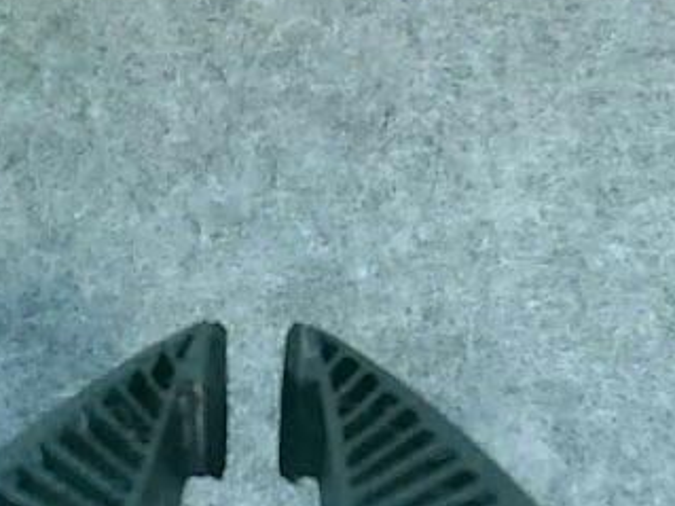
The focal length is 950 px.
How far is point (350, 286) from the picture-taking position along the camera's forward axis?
211 millimetres

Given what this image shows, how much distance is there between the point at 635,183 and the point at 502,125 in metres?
0.033

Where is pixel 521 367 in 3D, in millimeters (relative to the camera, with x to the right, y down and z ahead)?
(39, 24, 207)

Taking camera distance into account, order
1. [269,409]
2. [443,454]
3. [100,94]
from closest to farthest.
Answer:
[443,454] → [269,409] → [100,94]

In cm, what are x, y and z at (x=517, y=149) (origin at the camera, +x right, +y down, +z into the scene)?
(4.2, -2.4, 22.6)

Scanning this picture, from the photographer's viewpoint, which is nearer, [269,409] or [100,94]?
[269,409]

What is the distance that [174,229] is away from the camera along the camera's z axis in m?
0.213

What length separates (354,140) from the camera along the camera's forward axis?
0.733ft

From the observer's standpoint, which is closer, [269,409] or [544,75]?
[269,409]

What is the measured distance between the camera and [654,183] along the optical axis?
22.4cm

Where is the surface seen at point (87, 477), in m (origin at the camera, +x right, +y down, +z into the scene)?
(-0.025, 0.022, 0.097)

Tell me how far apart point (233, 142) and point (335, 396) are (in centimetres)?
12.0

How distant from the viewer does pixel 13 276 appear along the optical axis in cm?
20.7

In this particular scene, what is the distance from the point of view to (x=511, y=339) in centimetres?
20.9

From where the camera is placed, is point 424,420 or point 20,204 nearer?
point 424,420

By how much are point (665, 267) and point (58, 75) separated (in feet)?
0.483

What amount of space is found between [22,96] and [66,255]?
43mm

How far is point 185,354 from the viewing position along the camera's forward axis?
12.0 centimetres

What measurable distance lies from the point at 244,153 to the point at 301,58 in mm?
30

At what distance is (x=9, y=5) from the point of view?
23.1cm

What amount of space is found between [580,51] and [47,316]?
0.142 m

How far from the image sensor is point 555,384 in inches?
8.13

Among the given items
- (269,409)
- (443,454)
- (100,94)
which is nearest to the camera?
(443,454)
